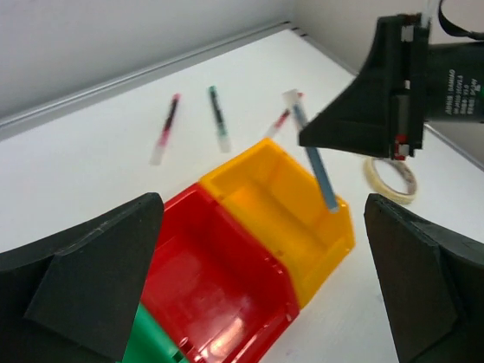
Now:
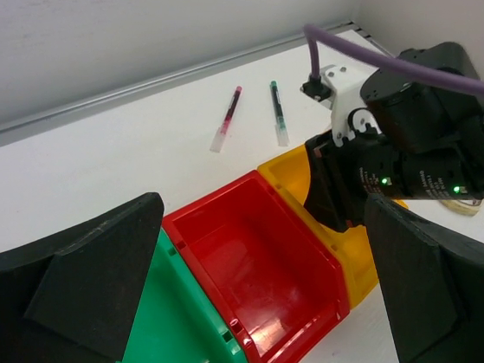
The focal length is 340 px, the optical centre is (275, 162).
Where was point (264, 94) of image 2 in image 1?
[203, 101]
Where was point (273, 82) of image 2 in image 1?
[212, 87]
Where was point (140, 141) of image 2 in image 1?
[73, 159]
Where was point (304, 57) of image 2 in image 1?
[243, 59]
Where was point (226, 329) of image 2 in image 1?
[176, 350]
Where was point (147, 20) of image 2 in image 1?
[70, 28]
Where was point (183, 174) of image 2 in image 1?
[122, 191]
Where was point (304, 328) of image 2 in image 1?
[257, 334]
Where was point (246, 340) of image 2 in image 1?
[197, 358]
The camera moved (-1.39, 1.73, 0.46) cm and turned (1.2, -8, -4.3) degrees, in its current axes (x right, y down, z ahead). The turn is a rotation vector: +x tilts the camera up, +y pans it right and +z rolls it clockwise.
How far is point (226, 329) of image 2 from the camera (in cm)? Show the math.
Match in image 1: (176, 350)
Lens distortion: small
With the camera's turn undone = (176, 350) rotated by (-1.2, 8, 4.3) degrees = (211, 347)
Parallax in y = 347 − 329 = 18 px
Pixels from centre = 347 − 162 = 185 px
Depth = (focal length × move down − pixels from centre × move ahead) ÷ parallax = (340 × 1.73 − 185 × 0.46) ÷ 18 = (588.2 − 85.1) ÷ 18 = 503.1 ÷ 18 = 28.0 cm
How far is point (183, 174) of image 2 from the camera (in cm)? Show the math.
Match in image 1: (122, 191)
Lens distortion: small
With the camera's turn undone = (122, 191) rotated by (-1.2, 8, 4.3) degrees = (174, 187)
Parallax in y = 187 − 174 = 13 px
Pixels from centre = 187 − 162 = 25 px
Depth = (focal length × move down − pixels from centre × move ahead) ÷ parallax = (340 × 1.73 − 25 × 0.46) ÷ 13 = (588.2 − 11.5) ÷ 13 = 576.7 ÷ 13 = 44.4 cm
